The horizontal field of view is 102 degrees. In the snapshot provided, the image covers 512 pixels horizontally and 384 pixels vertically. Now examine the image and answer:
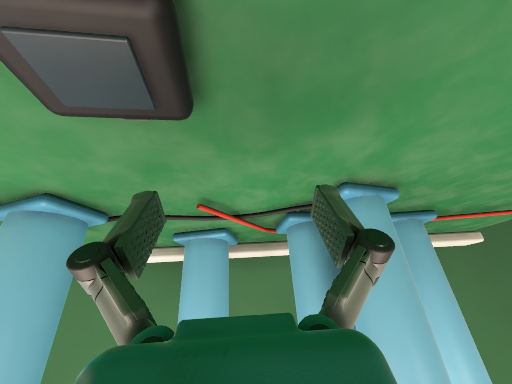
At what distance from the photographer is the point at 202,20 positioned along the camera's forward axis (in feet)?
0.341

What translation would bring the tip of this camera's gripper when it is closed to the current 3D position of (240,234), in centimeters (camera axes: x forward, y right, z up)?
(32.9, -2.4, -8.8)

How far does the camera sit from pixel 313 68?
0.129m

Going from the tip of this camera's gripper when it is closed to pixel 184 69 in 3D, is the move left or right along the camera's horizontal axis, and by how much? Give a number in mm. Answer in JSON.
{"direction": "left", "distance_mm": 27}

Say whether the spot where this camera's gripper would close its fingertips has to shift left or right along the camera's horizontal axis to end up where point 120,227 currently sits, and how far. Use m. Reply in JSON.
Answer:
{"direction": "left", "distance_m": 0.053}

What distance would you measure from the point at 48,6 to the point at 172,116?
0.201 feet

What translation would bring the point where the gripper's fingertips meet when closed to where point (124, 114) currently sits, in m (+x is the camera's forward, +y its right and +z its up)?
(-0.010, -0.068, 0.053)

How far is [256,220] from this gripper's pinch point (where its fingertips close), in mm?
253

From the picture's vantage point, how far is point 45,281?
0.768ft

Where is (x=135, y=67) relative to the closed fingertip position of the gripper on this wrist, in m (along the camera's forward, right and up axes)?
(-0.038, -0.045, 0.065)

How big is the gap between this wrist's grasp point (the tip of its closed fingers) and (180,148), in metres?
0.092

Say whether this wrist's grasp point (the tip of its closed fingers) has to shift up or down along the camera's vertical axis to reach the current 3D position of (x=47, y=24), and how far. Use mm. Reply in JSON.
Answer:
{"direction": "up", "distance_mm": 74}

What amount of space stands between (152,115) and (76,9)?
0.053 metres

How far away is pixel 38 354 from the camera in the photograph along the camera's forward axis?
219mm

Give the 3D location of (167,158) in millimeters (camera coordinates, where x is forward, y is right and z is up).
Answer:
(202, -86, 32)

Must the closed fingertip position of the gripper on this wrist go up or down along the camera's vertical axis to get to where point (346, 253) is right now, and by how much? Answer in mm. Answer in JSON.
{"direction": "down", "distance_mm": 23}

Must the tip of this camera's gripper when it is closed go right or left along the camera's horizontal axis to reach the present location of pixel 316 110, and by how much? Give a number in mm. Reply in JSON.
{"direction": "right", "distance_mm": 57}

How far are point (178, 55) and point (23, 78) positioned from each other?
7.7 centimetres

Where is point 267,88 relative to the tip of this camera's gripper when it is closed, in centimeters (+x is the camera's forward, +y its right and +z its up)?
(0.4, 1.9, 7.6)

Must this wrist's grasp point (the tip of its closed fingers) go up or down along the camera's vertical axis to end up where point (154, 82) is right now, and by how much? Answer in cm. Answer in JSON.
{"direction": "up", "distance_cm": 6.3}
